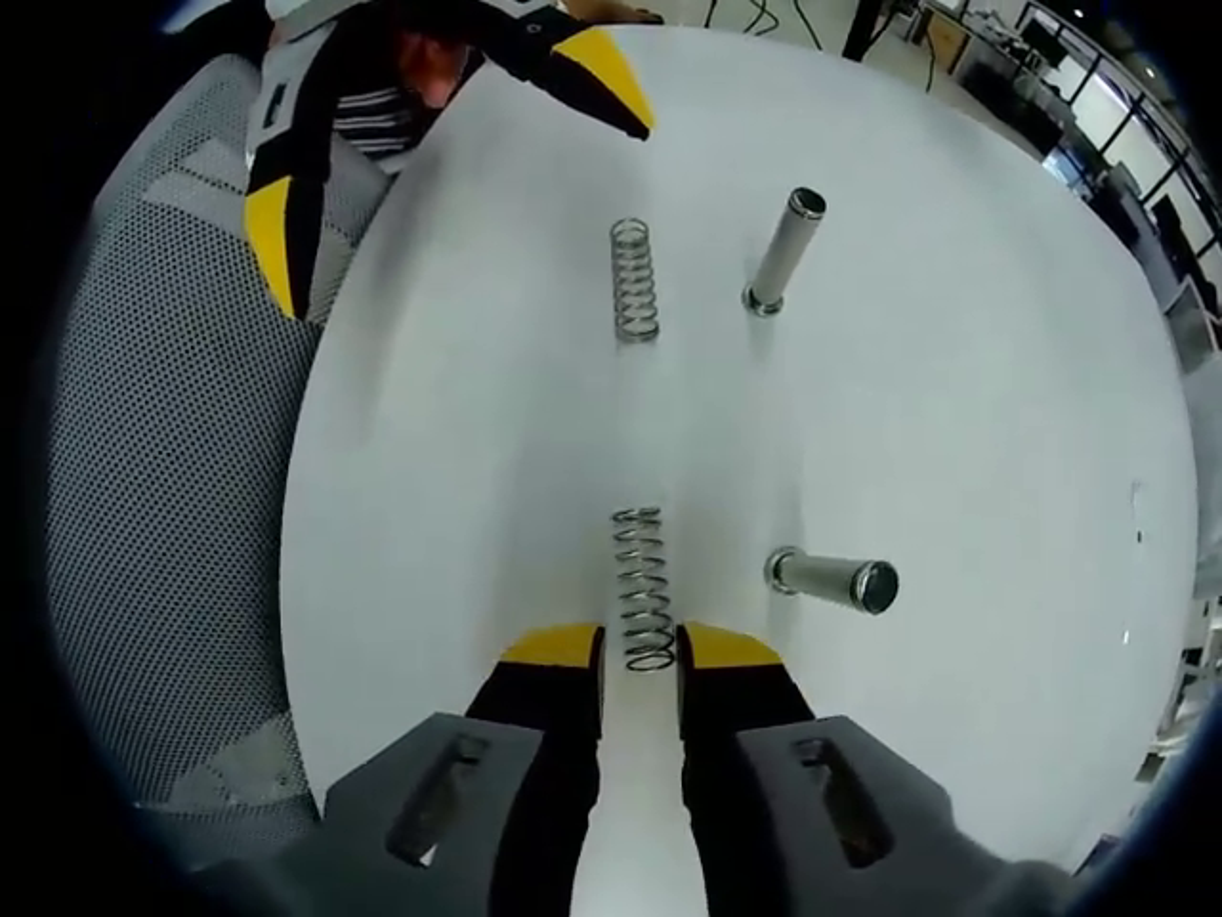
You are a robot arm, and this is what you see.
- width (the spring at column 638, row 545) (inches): 0.6
